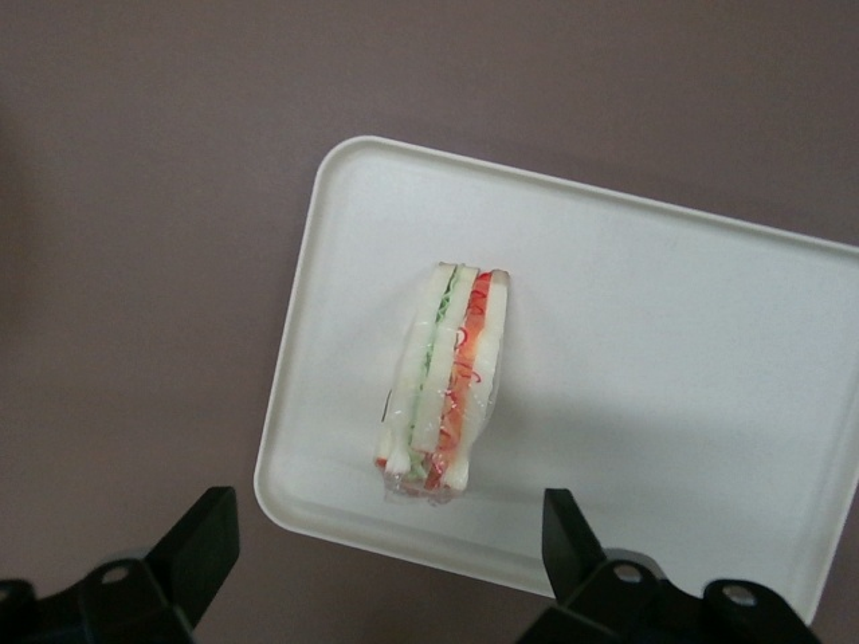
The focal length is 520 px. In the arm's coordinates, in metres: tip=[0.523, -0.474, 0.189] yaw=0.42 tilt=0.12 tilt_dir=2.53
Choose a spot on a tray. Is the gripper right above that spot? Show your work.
Tray: pixel (681, 365)
Going straight down, the gripper lands at: (419, 424)
Error right in the image ≈ 0.162 m
Error up in the image ≈ 0.015 m
Image right, in the arm's axes = (cos(yaw), sin(yaw)) = (cos(0.42), sin(0.42)) = (0.913, 0.408)
Image up, in the arm's axes = (-sin(yaw), cos(yaw)) = (-0.408, 0.913)
Move = error right × image right + error up × image up = 0.162 × (0.913, 0.408) + 0.015 × (-0.408, 0.913) = (0.142, 0.080) m
Target = tip + move = (0.523, -0.474) + (0.142, 0.080) = (0.665, -0.394) m
Length of the move = √(0.142² + 0.080²) = 0.163 m
Lined up (within 0.02 m)? 0.163 ≥ 0.02, so no
